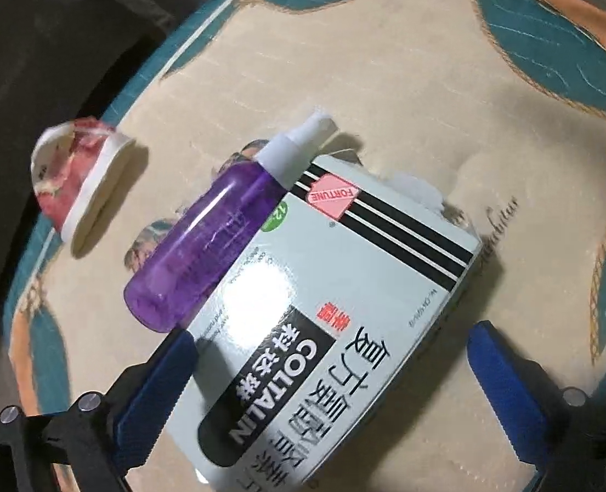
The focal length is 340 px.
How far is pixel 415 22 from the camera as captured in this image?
0.154 m

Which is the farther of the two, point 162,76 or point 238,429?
point 162,76

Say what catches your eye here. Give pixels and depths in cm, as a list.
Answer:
- purple spray bottle [218,213]: 13.0 cm
- crushed red paper cup [75,179]: 20.1 cm
- patterned rug [524,103]: 11.8 cm
- grey COLTALIN medicine box [333,327]: 10.1 cm

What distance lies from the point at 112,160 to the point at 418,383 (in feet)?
0.720

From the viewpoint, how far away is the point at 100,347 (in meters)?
0.181

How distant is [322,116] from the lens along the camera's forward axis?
5.65 inches

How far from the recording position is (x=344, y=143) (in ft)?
0.499

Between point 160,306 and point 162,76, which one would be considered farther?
point 162,76

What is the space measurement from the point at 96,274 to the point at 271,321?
0.531 feet

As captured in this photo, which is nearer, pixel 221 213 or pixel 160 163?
pixel 221 213

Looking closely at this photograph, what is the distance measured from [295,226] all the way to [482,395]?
9.0 cm

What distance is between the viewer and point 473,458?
0.092 m

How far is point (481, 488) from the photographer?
0.086 m

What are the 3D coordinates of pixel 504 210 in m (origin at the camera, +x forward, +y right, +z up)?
(0.114, 0.078, 0.013)

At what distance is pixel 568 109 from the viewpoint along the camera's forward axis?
0.106 metres

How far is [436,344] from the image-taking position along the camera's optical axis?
4.39 inches

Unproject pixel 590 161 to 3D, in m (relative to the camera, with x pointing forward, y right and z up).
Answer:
(0.098, 0.117, 0.034)

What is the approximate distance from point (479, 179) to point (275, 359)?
0.339 feet
